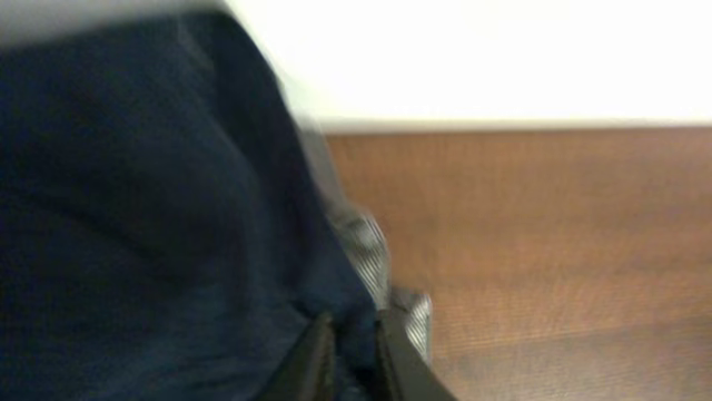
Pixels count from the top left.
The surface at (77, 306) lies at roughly 6.9 in from the camera.
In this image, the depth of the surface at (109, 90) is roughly 7.7 in.
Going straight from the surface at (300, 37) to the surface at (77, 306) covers 7.4 in.
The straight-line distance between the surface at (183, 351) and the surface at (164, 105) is 5.1 in.
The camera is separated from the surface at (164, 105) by 7.7 in.
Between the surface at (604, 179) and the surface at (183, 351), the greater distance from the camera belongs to the surface at (604, 179).
